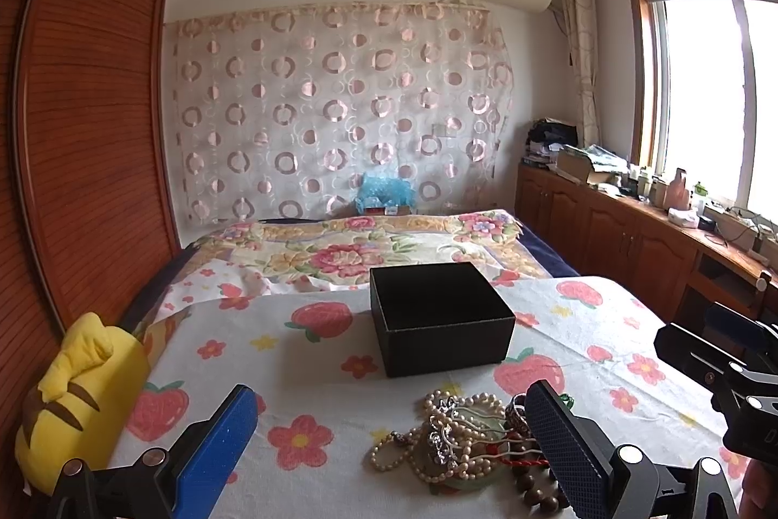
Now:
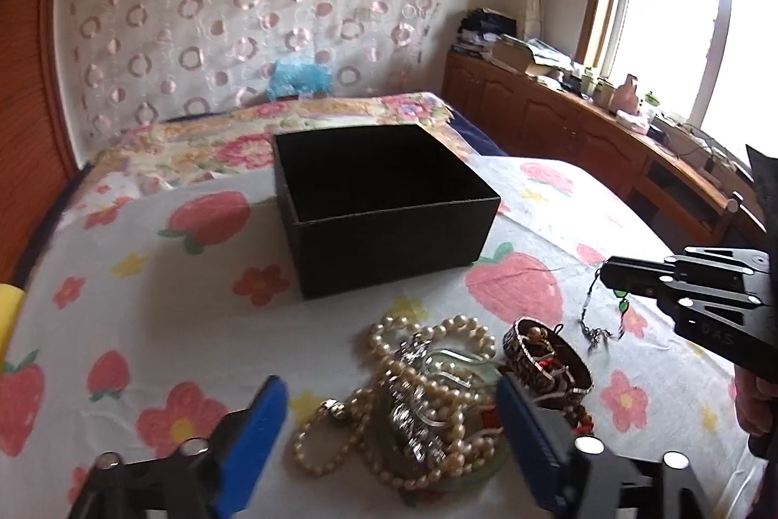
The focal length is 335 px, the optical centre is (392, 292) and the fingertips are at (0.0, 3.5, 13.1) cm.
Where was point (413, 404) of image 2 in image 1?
[442, 433]
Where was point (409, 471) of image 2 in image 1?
[436, 472]
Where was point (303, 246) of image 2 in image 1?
[390, 346]
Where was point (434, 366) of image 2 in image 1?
[460, 416]
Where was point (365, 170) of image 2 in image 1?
[435, 296]
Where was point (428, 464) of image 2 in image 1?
[447, 467]
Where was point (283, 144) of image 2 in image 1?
[377, 275]
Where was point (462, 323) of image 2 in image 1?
[485, 398]
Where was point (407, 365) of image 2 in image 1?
[442, 413]
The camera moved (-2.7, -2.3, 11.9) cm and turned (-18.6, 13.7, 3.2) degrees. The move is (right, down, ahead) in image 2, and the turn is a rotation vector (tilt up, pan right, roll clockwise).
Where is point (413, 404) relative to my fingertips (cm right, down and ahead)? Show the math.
Same point in image 1: (442, 433)
Lens distortion: too large to triangulate
Depth by eye ≈ 13.7 cm
Right of the camera ≈ 0.9 cm
Down from the camera ≈ 4.8 cm
From the fingertips = (right, down, depth) - fingertips = (0.9, 4.8, 13.7) - (0.0, 3.5, 13.1) = (0.9, 1.3, 0.6) cm
Between the fingers? maybe
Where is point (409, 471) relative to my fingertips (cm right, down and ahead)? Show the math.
Same point in image 1: (436, 472)
Lens distortion: too large to triangulate
Depth by eye ≈ 13.1 cm
Right of the camera ≈ 0.8 cm
Down from the camera ≈ 7.8 cm
From the fingertips = (right, down, depth) - fingertips = (0.8, 7.8, 13.1) - (0.0, 3.5, 13.1) = (0.8, 4.3, 0.0) cm
Between the fingers? no
